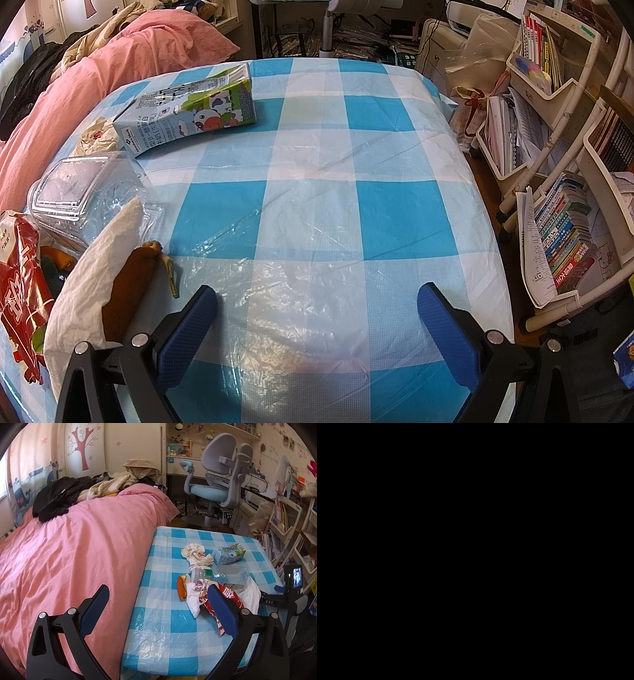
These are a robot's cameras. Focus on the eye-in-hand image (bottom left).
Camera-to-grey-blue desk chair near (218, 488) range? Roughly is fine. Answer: 0.66 m
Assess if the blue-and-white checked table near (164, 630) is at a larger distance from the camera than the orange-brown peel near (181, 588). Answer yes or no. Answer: no
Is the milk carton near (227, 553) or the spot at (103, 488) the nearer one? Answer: the milk carton near (227, 553)
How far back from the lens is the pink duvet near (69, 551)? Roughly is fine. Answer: 0.32 m
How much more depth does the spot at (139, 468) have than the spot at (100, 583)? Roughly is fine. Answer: 0.68 m
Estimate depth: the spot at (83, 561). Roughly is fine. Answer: 0.28 m
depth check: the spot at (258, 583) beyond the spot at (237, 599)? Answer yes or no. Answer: yes
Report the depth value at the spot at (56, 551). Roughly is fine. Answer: 0.32 m
